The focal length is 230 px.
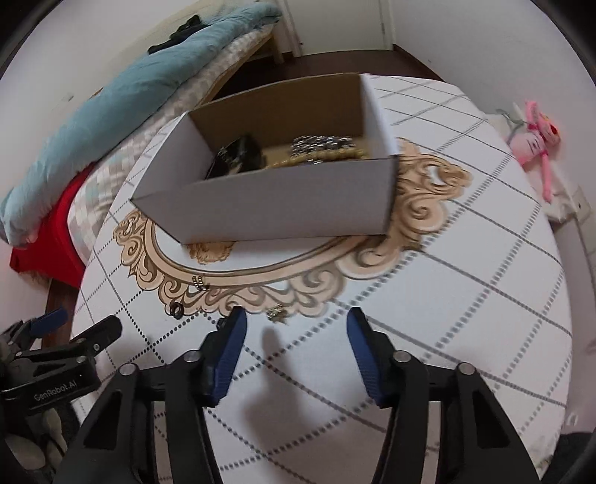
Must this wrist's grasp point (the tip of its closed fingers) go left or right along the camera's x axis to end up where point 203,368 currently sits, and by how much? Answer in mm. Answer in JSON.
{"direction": "left", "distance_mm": 35}

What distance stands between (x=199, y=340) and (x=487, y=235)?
0.227 meters

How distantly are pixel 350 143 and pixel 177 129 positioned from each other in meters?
0.161

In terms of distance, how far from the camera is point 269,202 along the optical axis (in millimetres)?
128

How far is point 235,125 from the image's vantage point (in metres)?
0.194

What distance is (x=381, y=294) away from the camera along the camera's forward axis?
0.438ft

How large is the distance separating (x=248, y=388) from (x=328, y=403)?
5.1cm

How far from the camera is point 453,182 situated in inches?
6.06

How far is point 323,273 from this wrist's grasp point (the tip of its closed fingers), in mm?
35

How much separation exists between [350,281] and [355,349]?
0.170 ft

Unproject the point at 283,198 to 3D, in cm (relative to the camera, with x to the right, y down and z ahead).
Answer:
(-0.7, -3.0, 12.5)

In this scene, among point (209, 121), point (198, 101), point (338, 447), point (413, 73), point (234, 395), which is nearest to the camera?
point (338, 447)

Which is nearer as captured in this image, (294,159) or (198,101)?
(294,159)

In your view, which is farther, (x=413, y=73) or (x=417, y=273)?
(x=413, y=73)

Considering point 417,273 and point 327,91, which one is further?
point 327,91

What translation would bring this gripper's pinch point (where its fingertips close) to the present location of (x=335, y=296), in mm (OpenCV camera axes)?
(24, -10, 11)

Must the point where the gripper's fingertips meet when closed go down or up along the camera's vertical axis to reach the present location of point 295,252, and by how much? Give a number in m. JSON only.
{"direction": "up", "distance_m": 0.037}

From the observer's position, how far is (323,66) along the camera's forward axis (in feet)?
4.164

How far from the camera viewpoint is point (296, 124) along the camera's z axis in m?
0.192

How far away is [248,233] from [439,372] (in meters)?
0.145

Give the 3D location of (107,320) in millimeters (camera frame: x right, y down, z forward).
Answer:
(-138, 49, 120)

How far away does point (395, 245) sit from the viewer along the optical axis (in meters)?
0.145

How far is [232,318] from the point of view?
105 millimetres

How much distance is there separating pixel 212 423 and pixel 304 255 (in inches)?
5.36

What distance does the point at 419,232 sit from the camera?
0.473ft

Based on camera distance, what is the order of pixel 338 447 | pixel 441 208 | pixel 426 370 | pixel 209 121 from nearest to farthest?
pixel 426 370 < pixel 338 447 < pixel 441 208 < pixel 209 121

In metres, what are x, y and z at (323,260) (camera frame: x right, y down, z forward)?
(0.018, 0.005, 0.152)
